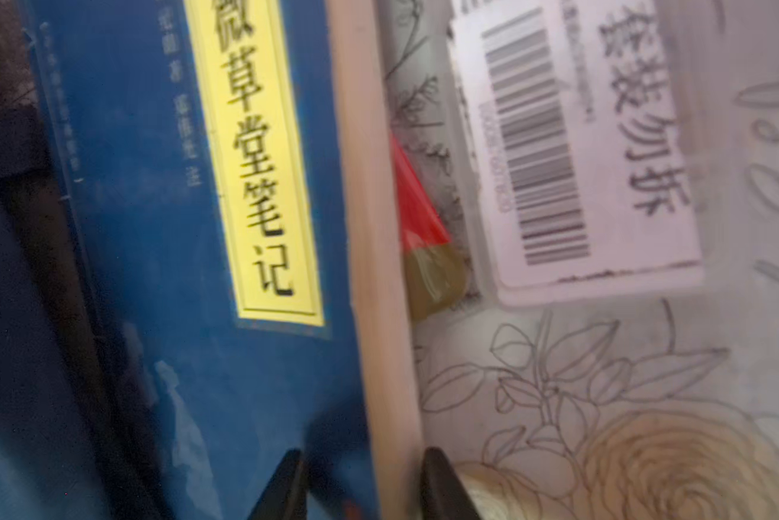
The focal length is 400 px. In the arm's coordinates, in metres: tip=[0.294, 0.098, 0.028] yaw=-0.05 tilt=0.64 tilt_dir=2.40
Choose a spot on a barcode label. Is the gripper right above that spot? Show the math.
Barcode label: at (561, 148)
Where the gripper would land: (359, 474)
Offset right in the image ≈ 0.042 m
Offset up in the image ≈ 0.068 m
Image right, in the arm's axes = (cos(yaw), sin(yaw)) = (cos(-0.05), sin(-0.05)) = (0.999, -0.050)
Image up, in the arm's axes = (-sin(yaw), cos(yaw)) = (0.050, 0.999)
Move = offset right · image right + offset up · image up = 0.042 · (0.999, -0.050) + 0.068 · (0.050, 0.999) = (0.045, 0.066) m
Goal = tip + move = (0.294, 0.098) + (0.045, 0.066) = (0.339, 0.164) m
Distance to move = √(0.045² + 0.066²) = 0.080 m
Lined up (within 0.02 m)? 0.080 ≥ 0.02, so no
